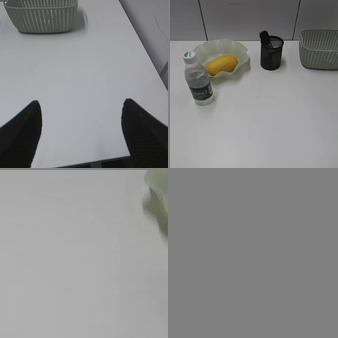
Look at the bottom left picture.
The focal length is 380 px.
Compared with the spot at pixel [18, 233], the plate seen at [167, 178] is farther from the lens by 8.0 centimeters.
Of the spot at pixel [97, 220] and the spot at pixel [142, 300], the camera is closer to the spot at pixel [142, 300].
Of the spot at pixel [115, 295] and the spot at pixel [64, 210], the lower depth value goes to the spot at pixel [115, 295].
